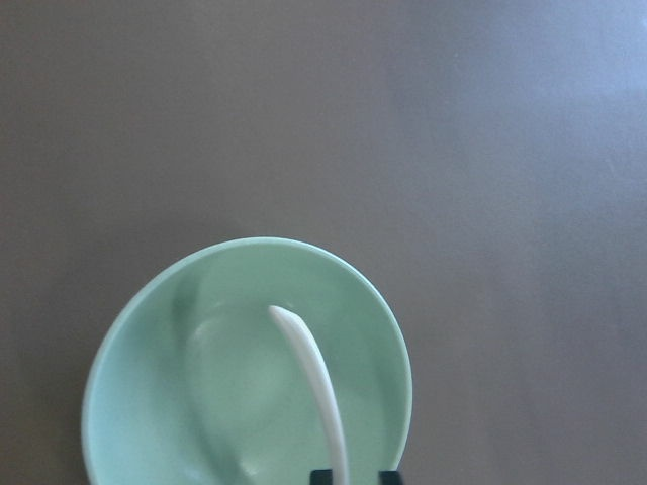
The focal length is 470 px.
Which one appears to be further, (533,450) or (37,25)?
(533,450)

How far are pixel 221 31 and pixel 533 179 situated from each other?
22.8cm

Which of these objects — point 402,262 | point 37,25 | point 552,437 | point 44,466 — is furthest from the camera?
point 552,437

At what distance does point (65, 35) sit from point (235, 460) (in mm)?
226

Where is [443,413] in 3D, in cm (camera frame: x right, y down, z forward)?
(7.2, 10.2, 28.4)

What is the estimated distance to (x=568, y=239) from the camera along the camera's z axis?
0.338m

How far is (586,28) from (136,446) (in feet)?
1.386

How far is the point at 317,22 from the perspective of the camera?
284 millimetres

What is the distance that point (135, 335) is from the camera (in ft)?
0.684

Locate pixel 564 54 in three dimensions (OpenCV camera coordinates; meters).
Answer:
(0.184, -0.146, 0.358)

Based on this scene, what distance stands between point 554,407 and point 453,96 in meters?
0.220

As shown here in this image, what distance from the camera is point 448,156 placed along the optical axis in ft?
1.010

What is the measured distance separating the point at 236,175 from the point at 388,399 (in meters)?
0.145

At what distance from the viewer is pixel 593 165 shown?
0.356m

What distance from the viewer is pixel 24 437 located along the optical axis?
0.207m

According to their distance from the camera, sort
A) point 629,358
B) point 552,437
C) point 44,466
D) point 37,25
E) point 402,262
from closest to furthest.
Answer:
point 44,466
point 37,25
point 402,262
point 552,437
point 629,358

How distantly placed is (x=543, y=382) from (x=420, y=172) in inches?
6.44

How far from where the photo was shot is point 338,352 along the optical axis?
0.251m

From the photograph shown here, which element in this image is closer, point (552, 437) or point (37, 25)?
point (37, 25)

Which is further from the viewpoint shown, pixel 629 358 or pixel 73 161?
pixel 629 358

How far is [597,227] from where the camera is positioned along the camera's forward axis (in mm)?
349

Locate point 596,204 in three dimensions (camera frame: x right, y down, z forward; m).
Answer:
(0.204, -0.031, 0.352)

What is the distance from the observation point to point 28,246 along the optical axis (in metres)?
0.217
